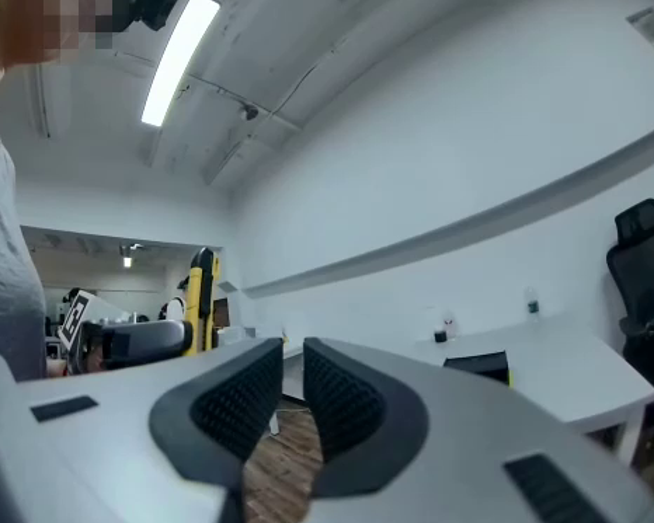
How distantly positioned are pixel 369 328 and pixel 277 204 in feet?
5.26

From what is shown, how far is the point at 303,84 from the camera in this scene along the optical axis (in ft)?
5.15

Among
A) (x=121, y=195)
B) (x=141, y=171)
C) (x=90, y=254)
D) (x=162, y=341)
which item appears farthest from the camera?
(x=90, y=254)

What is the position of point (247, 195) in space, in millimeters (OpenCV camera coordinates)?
(-1083, -908, 2686)

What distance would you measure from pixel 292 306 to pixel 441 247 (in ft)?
5.06

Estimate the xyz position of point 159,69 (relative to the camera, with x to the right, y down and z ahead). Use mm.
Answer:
(-1136, -1355, 826)

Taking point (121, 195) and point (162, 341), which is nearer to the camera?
point (162, 341)

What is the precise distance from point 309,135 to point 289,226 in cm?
100.6

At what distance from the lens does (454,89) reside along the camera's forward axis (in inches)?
45.63

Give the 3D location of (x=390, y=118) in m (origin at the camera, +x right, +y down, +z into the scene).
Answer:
(0.552, -1.108, 1.467)

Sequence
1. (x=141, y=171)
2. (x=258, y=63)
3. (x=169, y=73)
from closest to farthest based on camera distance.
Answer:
(x=169, y=73)
(x=258, y=63)
(x=141, y=171)

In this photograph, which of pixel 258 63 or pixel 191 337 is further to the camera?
pixel 258 63

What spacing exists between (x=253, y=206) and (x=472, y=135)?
95.47 inches

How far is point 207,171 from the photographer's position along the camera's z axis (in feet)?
8.60

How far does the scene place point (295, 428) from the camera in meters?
1.78

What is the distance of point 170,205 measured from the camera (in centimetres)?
224.2

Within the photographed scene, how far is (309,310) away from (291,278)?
38.6 cm

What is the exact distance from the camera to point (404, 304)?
1592mm

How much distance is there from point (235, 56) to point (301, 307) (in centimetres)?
255.3

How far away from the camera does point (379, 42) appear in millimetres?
1294

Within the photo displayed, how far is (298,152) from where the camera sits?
2095 mm

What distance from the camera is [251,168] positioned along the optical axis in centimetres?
259.1
